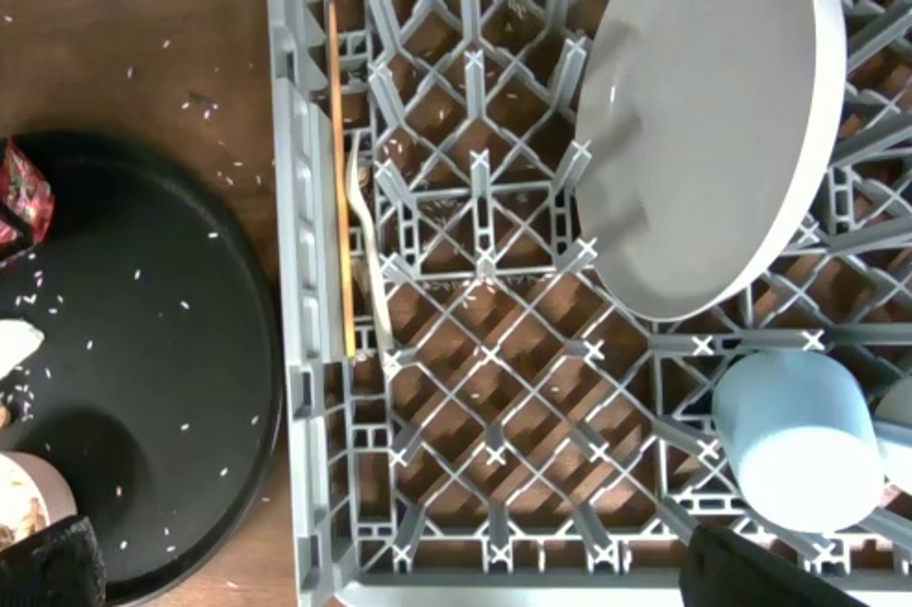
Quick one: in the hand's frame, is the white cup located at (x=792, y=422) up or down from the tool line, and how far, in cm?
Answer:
Down: 8.8cm
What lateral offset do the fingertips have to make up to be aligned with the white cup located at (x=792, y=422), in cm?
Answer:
Right: 19.7cm
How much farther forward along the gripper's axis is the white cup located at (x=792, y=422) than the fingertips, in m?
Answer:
0.174m
